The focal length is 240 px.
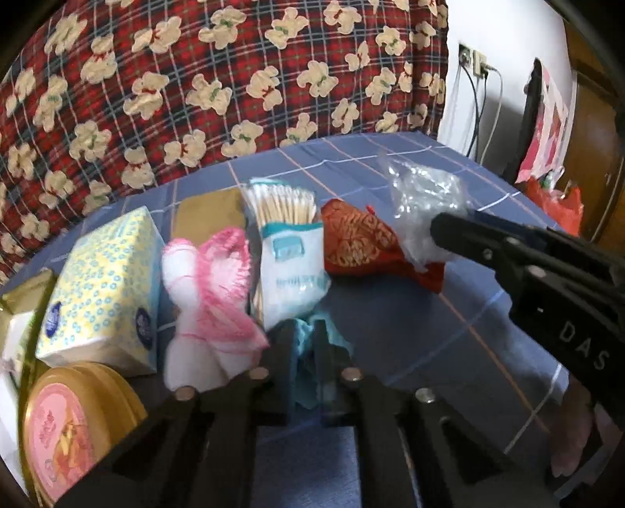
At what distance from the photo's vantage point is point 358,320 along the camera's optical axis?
0.489 feet

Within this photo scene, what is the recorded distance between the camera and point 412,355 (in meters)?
0.128

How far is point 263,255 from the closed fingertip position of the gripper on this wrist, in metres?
0.047

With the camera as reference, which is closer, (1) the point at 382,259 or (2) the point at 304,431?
(2) the point at 304,431

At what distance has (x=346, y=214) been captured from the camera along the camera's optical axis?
17.5 centimetres

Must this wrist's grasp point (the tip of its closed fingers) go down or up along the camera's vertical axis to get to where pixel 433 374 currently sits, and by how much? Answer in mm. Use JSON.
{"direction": "down", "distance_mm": 29}

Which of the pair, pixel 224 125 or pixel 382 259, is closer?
pixel 382 259

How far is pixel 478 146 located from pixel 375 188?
21.31 inches

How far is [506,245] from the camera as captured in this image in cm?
7.0

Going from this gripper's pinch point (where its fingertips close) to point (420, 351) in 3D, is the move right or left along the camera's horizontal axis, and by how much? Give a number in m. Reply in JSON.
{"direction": "right", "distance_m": 0.071}

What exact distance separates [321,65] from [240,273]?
0.396 m

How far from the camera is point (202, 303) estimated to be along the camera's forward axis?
110 millimetres

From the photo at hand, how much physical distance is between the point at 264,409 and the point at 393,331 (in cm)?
10.3

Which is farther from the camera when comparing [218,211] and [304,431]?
[218,211]

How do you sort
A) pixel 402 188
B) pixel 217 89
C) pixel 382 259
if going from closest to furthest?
pixel 402 188
pixel 382 259
pixel 217 89

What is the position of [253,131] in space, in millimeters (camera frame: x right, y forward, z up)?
(-88, 350, 229)

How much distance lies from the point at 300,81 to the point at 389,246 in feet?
1.131

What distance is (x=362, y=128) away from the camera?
1.397 feet

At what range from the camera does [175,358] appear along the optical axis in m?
0.087

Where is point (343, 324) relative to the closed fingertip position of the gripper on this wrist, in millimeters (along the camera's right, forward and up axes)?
(25, 17, -1)

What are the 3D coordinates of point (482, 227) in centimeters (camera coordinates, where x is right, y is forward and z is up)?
(7.9, 8.4, 1.8)

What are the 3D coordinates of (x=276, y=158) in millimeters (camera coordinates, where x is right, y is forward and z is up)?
(-46, 345, 170)

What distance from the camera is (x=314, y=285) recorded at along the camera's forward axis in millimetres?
128

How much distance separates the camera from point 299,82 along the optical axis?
1.034ft

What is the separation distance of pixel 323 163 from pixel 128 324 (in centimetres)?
31.0

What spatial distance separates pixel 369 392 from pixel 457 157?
0.475 meters

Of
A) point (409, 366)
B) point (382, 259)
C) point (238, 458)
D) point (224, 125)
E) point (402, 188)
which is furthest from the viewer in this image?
point (224, 125)
